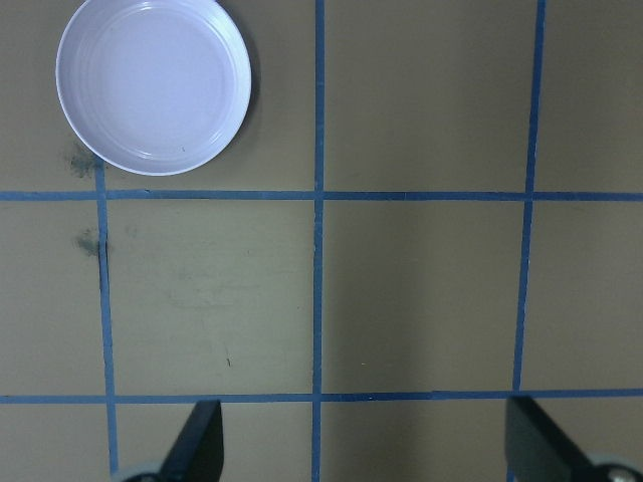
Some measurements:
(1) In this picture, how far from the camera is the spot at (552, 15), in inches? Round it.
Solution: 20 in.
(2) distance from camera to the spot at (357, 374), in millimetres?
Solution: 547 mm.
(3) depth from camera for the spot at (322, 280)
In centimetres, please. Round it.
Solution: 53 cm.
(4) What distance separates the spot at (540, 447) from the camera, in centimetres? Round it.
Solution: 12 cm.
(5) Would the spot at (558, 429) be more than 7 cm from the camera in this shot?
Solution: Yes.
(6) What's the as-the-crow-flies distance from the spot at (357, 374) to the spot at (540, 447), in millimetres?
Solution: 440 mm.
